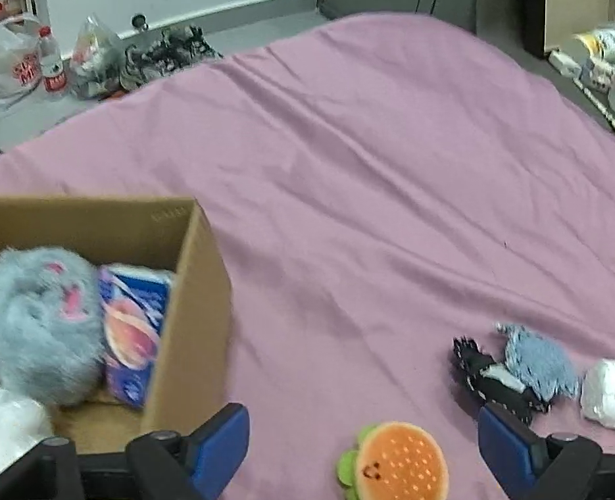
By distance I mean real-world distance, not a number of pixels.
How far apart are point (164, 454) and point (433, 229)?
29.4cm

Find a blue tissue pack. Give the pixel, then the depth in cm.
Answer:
[134,334], 22.4 cm

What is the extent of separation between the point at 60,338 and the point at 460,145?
13.72 inches

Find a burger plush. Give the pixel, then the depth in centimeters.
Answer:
(395, 480), 20.9 centimeters

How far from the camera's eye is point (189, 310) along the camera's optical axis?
209 mm

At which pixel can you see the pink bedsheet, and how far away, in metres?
[371, 186], 0.374 metres

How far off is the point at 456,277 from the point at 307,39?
34.3cm

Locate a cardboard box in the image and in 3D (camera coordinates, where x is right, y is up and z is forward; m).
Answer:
(187, 291), at (-0.052, -0.017, 0.208)

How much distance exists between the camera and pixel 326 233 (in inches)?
13.10

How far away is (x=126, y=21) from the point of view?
120.7cm

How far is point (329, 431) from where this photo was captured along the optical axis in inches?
9.89

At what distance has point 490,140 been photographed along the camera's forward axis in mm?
422

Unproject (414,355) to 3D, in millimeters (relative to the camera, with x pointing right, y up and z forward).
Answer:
(63, -63, 282)

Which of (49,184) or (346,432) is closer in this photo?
(346,432)

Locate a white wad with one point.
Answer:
(614, 393)

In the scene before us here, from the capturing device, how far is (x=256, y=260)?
32.0 cm

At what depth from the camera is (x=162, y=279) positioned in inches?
8.59

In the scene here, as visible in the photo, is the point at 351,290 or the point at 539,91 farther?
the point at 539,91

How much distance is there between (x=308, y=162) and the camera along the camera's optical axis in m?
0.391

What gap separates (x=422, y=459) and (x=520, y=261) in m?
0.183

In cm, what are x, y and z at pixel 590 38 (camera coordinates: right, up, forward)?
(42.8, 34.7, 62.6)

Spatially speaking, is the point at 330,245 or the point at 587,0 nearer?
the point at 330,245

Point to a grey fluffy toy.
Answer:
(39, 324)
